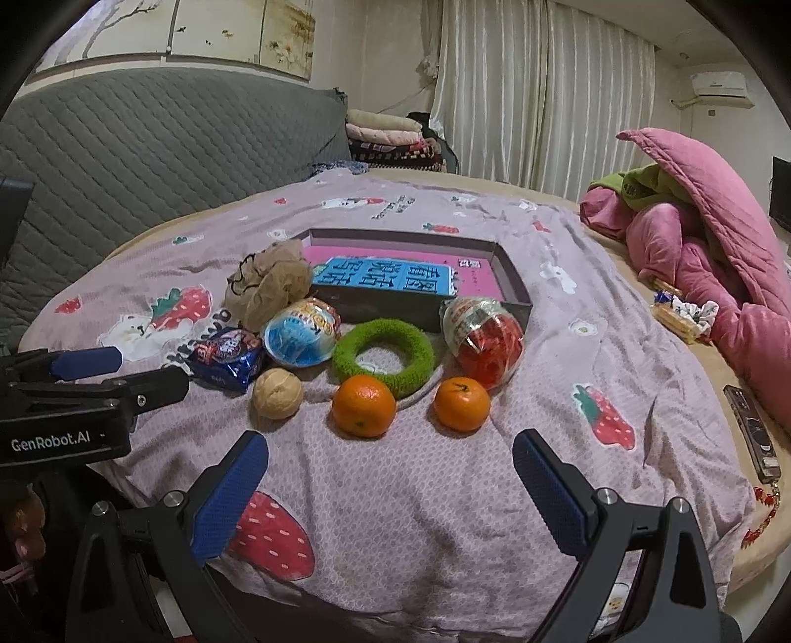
the orange-the blue card closer to camera = the orange
the orange physical width = 38 millimeters
distance from the blue card near x=386, y=277 to the orange near x=365, y=406 = 217 millimeters
